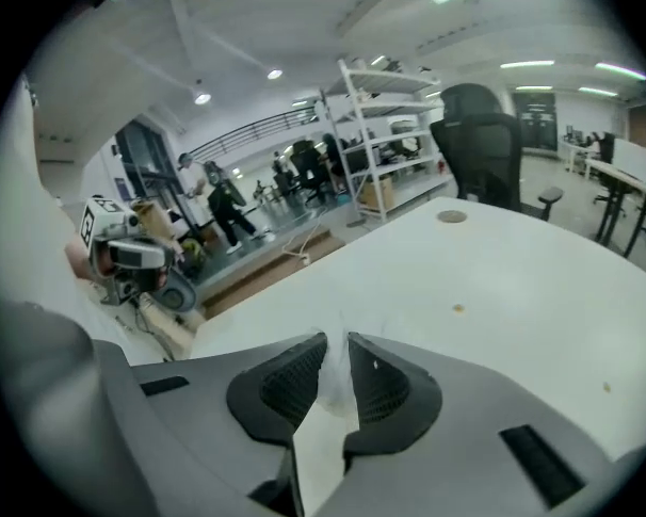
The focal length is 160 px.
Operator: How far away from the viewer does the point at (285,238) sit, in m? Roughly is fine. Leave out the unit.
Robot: 2.18
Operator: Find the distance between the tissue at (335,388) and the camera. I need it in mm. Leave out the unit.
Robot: 114
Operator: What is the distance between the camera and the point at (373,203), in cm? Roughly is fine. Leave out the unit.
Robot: 202
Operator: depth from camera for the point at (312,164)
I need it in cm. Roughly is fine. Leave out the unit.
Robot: 281
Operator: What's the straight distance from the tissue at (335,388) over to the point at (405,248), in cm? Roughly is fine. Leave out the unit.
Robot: 20
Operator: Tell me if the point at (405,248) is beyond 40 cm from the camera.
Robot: No
